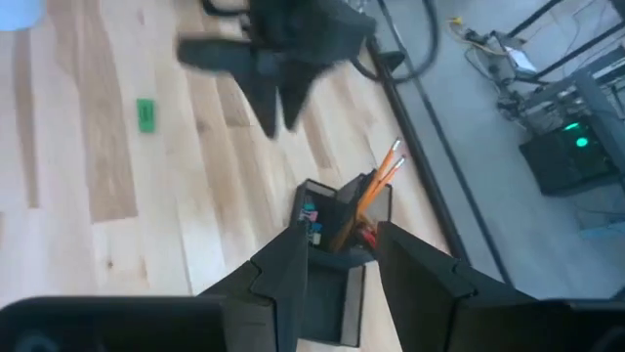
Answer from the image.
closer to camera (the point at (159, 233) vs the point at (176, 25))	point at (159, 233)
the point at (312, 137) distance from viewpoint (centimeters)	54
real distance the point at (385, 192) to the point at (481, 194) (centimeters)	196
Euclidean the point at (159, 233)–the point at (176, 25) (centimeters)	33
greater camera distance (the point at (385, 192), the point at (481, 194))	point at (481, 194)
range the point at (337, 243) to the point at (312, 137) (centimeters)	20
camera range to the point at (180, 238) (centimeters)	39
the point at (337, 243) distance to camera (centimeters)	43
